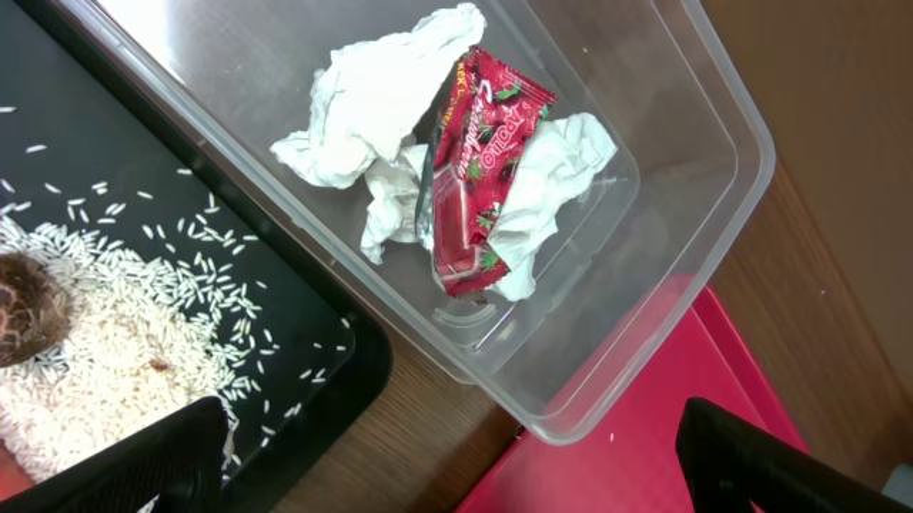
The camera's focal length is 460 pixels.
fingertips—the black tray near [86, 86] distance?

~8.8 inches.

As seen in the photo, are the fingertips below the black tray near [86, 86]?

Yes.

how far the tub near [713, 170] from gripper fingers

~8.8 inches.

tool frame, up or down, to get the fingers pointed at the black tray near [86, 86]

Up.

